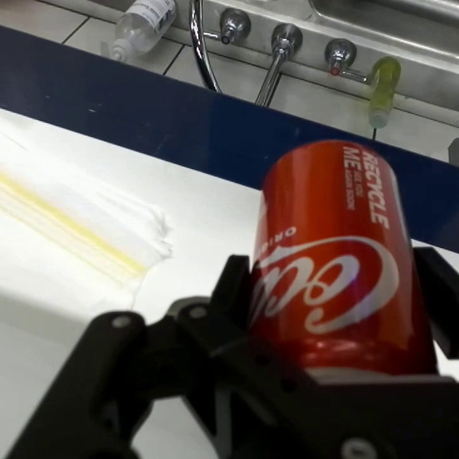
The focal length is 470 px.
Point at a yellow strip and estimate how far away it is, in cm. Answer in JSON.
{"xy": [47, 210], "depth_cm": 32.1}
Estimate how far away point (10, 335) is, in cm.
49.7
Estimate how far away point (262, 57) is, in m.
0.913
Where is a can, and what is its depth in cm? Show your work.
Pixel: (324, 191)
Endpoints: (253, 283), (411, 249)
Size in the image = sqrt((411 - 253)^2 + (283 - 249)^2) = 162 px
Physical size ≈ 5.2 cm
Depth = focal length * physical size / size in the image = 470 * 5.2 / 162 = 15.1 cm
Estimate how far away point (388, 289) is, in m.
0.132
